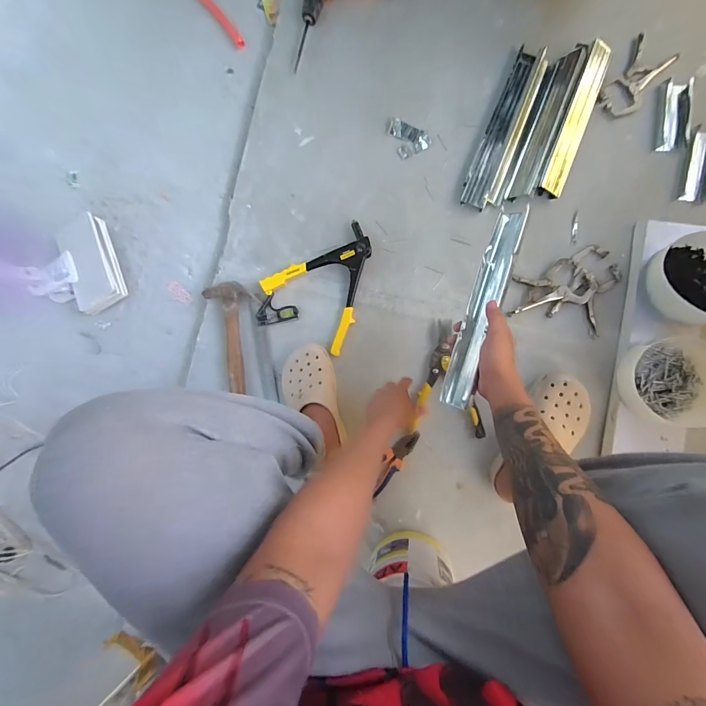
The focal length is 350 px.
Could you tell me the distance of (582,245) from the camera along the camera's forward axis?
2.239 feet

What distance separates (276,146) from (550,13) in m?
0.63

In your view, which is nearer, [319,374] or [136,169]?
[319,374]

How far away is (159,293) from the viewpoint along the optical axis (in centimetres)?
87.1

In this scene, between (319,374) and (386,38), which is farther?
(386,38)

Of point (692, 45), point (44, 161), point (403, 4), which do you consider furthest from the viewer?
point (44, 161)

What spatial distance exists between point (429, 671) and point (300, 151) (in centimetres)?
89.3

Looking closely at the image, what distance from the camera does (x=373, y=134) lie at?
2.553 feet

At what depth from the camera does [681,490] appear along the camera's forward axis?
278 millimetres

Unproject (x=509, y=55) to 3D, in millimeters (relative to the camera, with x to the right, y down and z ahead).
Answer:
(333, -629, 734)

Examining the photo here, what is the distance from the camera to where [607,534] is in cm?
27.7

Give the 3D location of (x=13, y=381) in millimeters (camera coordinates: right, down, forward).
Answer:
(-799, 68, 879)

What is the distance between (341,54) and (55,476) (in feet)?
3.16

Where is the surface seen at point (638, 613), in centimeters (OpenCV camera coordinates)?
(20.2, 18.3, 24.0)

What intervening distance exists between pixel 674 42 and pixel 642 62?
0.06 metres

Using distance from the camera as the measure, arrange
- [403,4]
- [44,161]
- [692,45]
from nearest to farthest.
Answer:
[692,45] < [403,4] < [44,161]

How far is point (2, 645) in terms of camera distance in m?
0.91

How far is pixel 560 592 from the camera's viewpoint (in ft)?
0.90

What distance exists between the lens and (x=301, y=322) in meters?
0.78

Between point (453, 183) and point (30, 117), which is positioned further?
point (30, 117)

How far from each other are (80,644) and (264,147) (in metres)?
1.33

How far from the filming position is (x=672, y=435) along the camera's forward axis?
60.0cm

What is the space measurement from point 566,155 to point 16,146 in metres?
1.26
